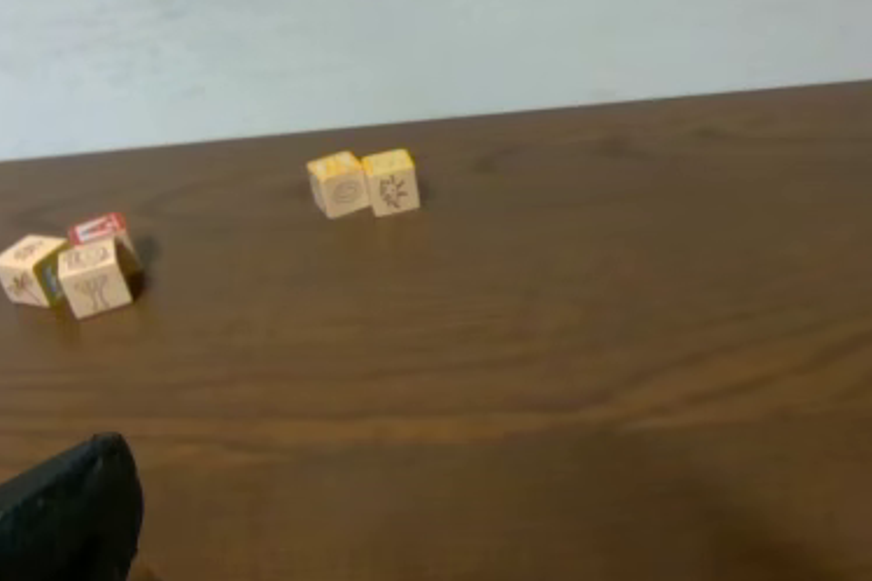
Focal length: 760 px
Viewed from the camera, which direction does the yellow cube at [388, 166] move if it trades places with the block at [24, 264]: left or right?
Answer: Left.
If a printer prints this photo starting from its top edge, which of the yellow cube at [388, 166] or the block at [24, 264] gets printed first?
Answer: The yellow cube.
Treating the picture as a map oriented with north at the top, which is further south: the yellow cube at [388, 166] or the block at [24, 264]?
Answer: The block.
